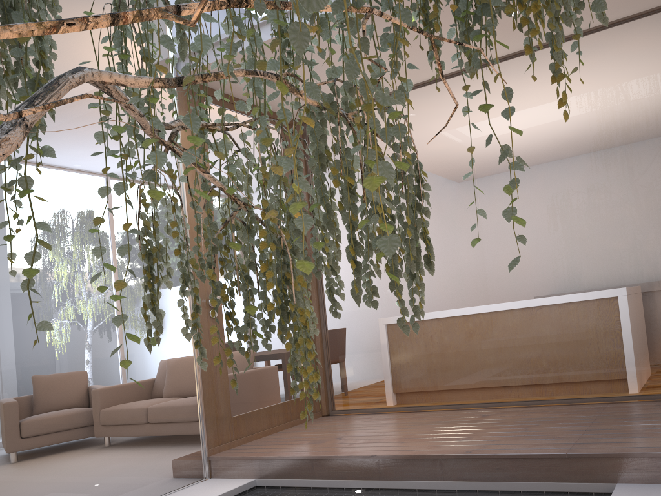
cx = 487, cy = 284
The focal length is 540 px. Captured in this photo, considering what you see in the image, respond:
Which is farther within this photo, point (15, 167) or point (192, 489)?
point (192, 489)

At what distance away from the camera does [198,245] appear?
1.41 m

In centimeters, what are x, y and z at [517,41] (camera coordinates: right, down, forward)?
(20, -163, 364)

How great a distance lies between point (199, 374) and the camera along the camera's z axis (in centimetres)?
343

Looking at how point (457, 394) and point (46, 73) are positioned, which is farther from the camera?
point (457, 394)

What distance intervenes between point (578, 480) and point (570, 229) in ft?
5.67

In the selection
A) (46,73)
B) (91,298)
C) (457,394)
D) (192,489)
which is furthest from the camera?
(457,394)

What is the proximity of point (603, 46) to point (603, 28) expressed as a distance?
0.37 ft

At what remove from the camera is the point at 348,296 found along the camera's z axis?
4.38 metres

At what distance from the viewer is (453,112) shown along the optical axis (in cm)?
105

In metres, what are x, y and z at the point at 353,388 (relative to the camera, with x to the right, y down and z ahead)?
(-1.03, 0.83, 4.36)

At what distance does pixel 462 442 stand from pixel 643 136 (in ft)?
7.13

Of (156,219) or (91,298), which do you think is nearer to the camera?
(91,298)

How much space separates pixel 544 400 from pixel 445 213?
154cm

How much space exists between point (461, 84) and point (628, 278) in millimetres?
1873

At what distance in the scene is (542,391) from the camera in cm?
374

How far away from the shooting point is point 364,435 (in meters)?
3.46

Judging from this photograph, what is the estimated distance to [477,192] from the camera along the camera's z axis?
12.9 feet

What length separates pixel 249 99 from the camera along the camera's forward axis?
5.02 feet

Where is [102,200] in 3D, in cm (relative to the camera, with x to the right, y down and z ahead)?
(-212, -47, 301)

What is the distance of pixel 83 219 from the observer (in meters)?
2.91

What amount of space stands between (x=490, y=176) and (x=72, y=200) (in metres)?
2.46

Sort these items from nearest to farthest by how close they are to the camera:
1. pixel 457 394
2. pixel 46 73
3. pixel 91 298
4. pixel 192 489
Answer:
pixel 46 73, pixel 91 298, pixel 192 489, pixel 457 394
